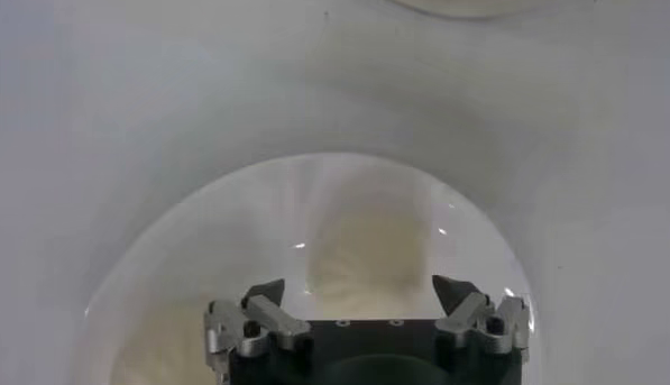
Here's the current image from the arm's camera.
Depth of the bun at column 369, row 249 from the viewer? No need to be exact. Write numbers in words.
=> Twenty-five centimetres
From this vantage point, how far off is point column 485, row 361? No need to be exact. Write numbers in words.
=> Fourteen centimetres
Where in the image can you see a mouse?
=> No mouse in this image
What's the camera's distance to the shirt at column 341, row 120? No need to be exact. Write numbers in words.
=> Not in frame
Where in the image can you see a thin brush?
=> Not in frame
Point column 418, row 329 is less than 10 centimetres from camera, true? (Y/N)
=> N
